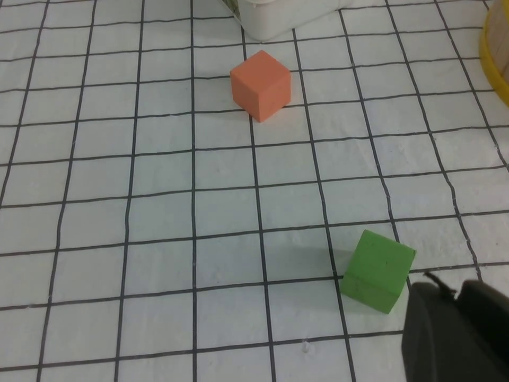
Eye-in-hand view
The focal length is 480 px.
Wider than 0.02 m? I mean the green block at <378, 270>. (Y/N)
Y.
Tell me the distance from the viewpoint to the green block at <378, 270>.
0.290 m.
